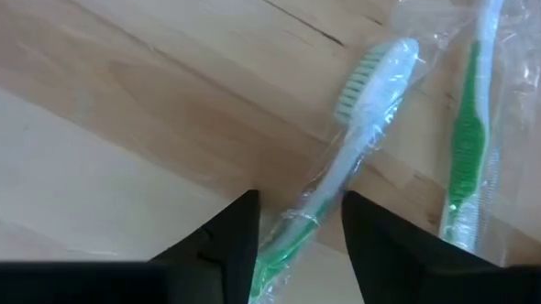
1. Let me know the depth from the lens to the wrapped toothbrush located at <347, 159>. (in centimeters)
10.7
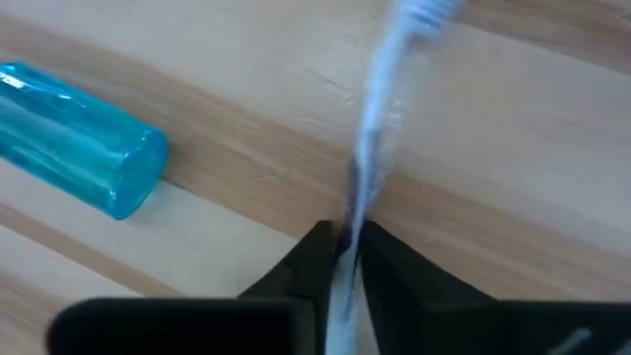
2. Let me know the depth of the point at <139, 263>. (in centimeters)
11.8
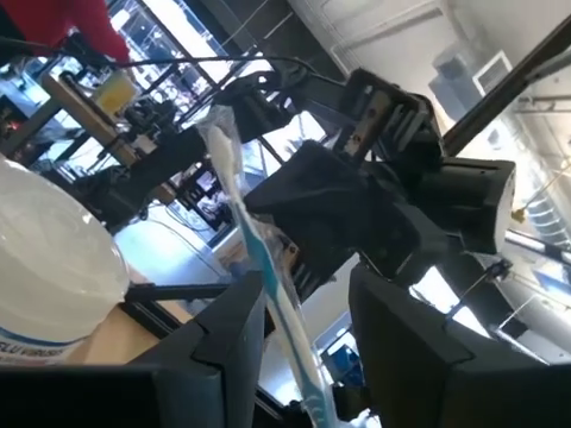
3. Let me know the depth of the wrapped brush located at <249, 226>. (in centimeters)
21.6
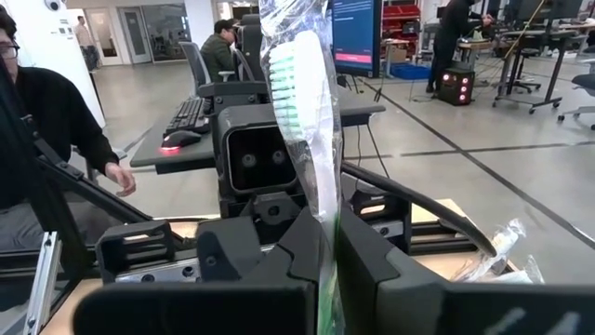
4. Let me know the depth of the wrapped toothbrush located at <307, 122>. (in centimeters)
9.7
